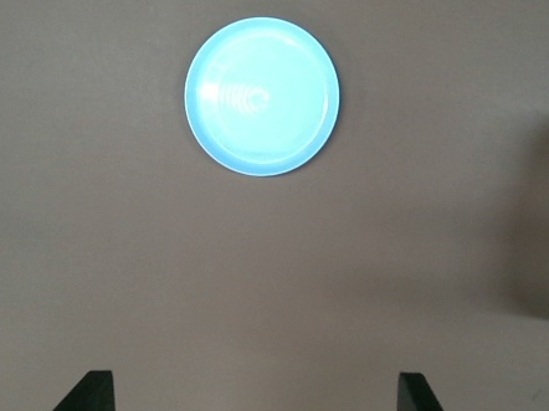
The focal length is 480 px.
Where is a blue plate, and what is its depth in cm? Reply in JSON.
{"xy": [261, 82], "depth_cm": 58.1}
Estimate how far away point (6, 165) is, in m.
0.621
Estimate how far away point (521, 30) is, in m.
0.562
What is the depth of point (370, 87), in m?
0.582
